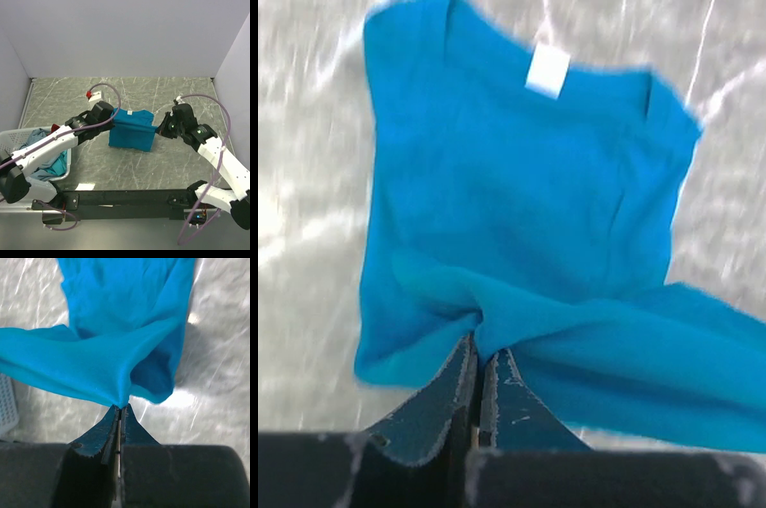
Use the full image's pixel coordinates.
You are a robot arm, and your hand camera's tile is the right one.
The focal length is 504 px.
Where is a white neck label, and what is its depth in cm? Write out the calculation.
Pixel: (548, 69)
Endpoints: (530, 65), (565, 75)
Size in pixels = sqrt((565 - 530)^2 + (75 - 65)^2) = 36 px
Physical size ≈ 2.6 cm
Depth = focal length * physical size / size in pixels = 504 * 2.6 / 36 = 36.4 cm
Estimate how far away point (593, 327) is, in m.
0.16
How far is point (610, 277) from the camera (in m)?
0.36
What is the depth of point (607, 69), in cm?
36.3
